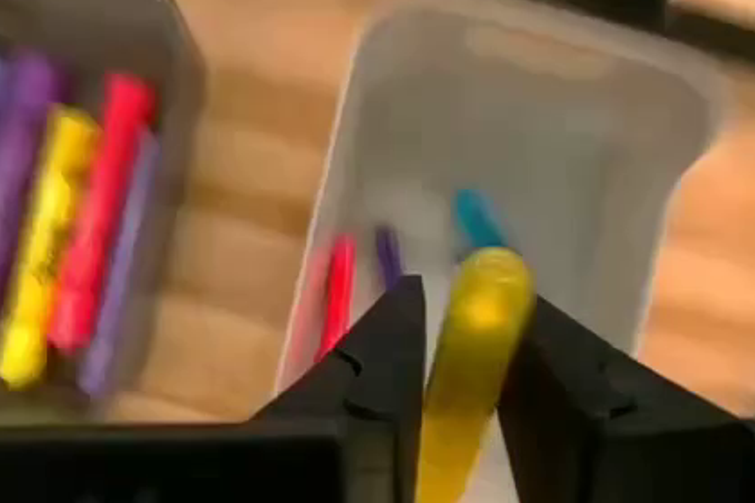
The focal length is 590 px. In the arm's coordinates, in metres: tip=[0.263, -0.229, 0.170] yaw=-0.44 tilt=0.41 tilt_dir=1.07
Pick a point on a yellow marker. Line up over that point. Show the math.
Yellow marker: pixel (458, 363)
Where the gripper would land: (460, 297)
Offset right in the image ≈ -0.003 m
Offset up in the image ≈ -0.007 m
Image right, in the arm's axes = (cos(yaw), sin(yaw)) = (cos(-0.44), sin(-0.44)) = (0.905, -0.426)
Image up, in the arm's axes = (-sin(yaw), cos(yaw)) = (0.426, 0.905)
Move = offset right × image right + offset up × image up = -0.003 × (0.905, -0.426) + (-0.007) × (0.426, 0.905) = (-0.006, -0.005) m
New position = tip + move = (0.263, -0.229) + (-0.006, -0.005) = (0.257, -0.234) m
Distance to move = √((-0.006)² + (-0.005)²) = 0.008 m
Lined up already (within 0.02 m)? 0.008 < 0.02, so yes
